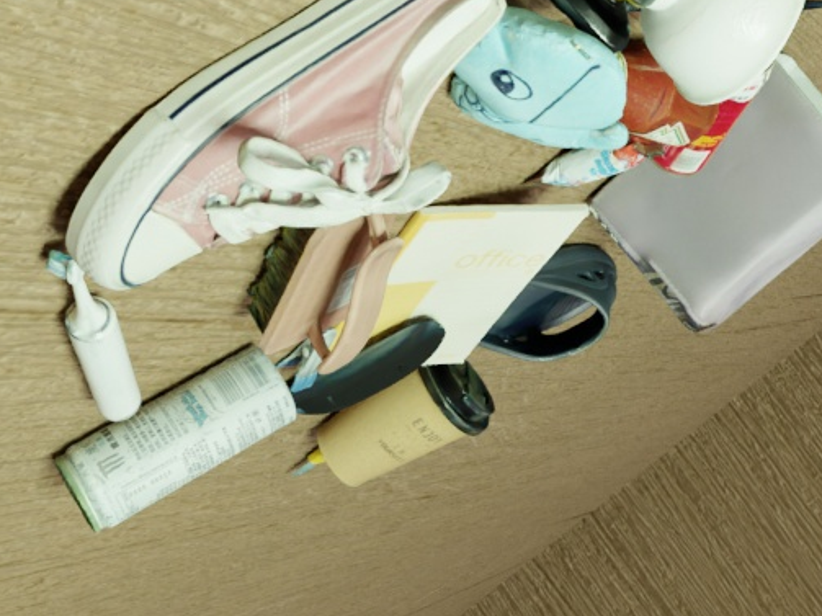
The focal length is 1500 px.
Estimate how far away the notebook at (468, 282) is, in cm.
109.7
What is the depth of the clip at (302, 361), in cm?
107.2
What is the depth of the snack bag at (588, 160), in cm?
107.1
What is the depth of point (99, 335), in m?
0.80
